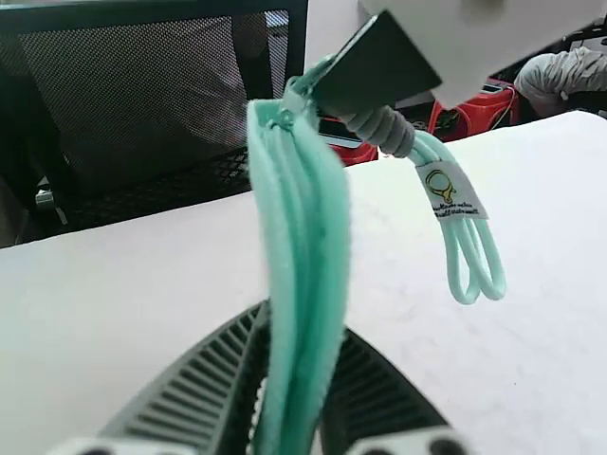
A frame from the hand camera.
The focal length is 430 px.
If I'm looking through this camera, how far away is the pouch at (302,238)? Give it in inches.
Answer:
approximately 4.4 in
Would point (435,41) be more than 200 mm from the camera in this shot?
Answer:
no
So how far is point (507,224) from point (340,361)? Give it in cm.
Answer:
approximately 36.6 cm
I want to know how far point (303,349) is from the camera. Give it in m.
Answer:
approximately 0.107 m
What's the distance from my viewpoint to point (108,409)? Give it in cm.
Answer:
approximately 27.8 cm
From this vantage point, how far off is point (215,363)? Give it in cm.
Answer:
approximately 10.2 cm
